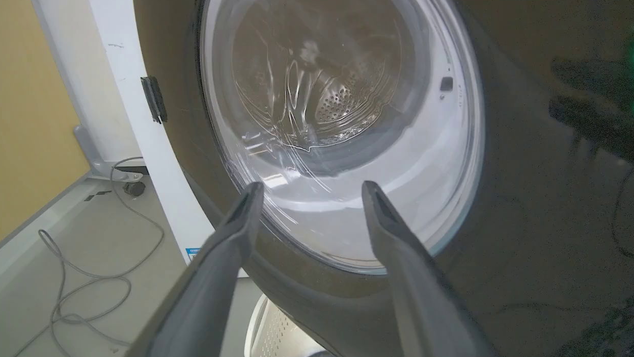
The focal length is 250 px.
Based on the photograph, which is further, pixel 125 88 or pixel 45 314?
pixel 45 314

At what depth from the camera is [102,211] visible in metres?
0.851

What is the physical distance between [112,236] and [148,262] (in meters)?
0.192

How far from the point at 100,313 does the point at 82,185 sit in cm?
58.3

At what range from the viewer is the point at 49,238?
0.739 m

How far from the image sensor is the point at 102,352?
491mm

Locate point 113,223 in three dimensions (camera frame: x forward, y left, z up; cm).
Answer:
(80.5, 67.9, -14.9)

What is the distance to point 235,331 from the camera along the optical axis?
0.532m

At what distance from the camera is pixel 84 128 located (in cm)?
85.8

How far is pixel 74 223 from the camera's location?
2.626 feet

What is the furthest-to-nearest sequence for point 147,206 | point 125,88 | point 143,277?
point 147,206 > point 143,277 > point 125,88

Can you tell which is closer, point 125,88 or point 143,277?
point 125,88

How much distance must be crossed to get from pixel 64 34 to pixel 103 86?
0.177m

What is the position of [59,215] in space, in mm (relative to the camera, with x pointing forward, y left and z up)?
(810, 885, -129)

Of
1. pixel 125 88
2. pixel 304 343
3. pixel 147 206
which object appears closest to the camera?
pixel 125 88

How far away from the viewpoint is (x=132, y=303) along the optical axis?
58.2 cm

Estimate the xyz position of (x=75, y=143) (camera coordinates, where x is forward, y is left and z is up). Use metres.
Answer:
(0.839, 0.857, 0.124)

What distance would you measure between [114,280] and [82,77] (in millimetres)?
677

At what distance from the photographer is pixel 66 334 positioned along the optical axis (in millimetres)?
514

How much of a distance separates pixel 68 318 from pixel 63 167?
532 mm

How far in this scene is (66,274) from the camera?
64.2cm

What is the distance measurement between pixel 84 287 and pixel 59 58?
723 mm

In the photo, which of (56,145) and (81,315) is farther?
(56,145)
